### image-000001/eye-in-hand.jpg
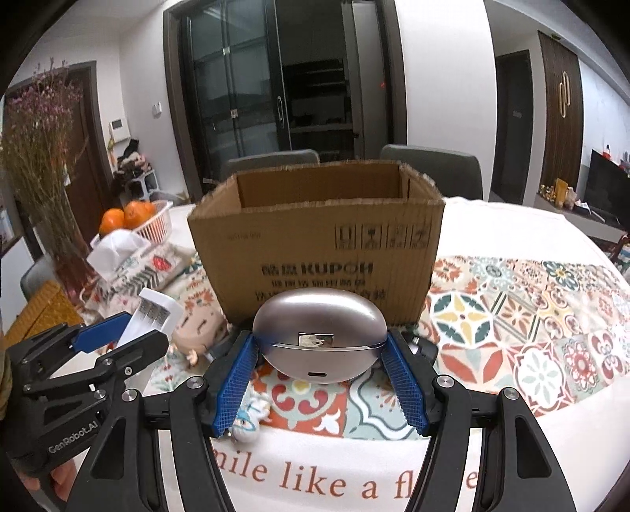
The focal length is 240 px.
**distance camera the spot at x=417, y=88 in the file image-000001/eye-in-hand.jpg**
981 millimetres.

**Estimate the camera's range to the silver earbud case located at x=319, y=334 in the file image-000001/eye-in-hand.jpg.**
101 millimetres.

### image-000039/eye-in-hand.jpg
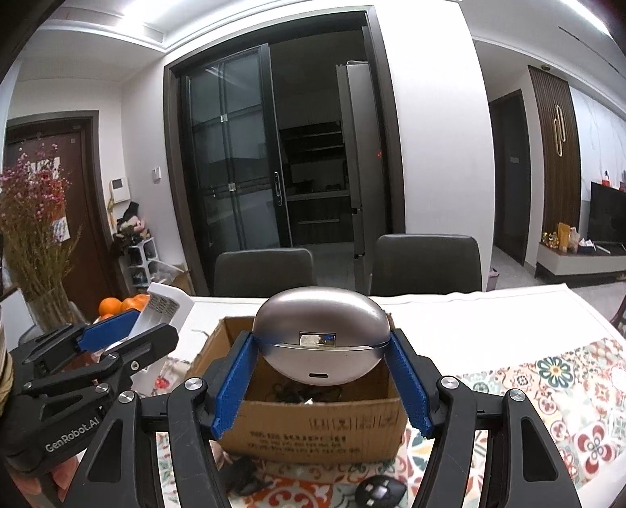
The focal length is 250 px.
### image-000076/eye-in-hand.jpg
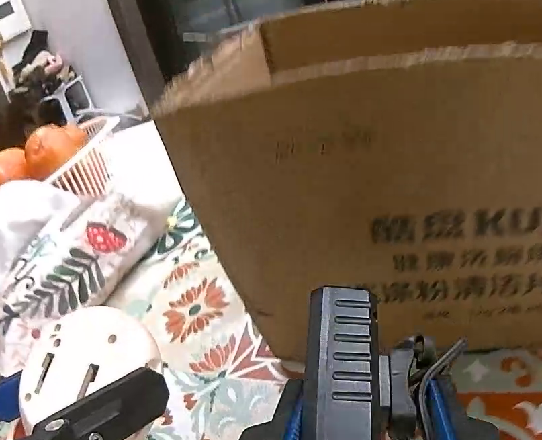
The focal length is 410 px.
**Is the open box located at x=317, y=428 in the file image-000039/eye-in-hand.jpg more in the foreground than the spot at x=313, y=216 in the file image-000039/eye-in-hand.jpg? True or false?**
True.

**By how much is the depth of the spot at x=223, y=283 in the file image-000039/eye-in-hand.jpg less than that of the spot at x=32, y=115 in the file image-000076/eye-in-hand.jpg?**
883 millimetres.

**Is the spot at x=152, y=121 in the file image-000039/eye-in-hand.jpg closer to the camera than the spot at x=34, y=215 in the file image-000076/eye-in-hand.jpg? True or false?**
False.

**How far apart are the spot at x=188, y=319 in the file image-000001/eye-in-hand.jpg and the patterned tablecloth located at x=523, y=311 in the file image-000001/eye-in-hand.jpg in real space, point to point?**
443 millimetres.

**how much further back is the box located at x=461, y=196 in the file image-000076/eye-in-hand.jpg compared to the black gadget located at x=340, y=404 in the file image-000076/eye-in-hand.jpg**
34 millimetres.

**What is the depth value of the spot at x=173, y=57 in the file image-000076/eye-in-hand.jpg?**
1714 millimetres.

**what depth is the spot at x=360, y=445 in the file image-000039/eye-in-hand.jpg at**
201 millimetres.

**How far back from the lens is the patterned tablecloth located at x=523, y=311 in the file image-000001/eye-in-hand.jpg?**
247 millimetres.

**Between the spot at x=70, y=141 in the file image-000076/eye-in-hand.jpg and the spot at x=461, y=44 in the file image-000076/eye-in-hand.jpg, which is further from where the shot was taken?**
The spot at x=70, y=141 in the file image-000076/eye-in-hand.jpg.

